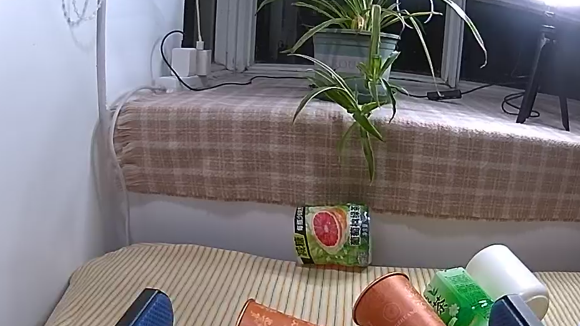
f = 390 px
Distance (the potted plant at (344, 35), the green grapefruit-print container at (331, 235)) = 31.0cm
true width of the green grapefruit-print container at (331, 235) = 9.5cm
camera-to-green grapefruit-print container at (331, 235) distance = 47.6cm
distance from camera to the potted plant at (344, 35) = 56.7cm
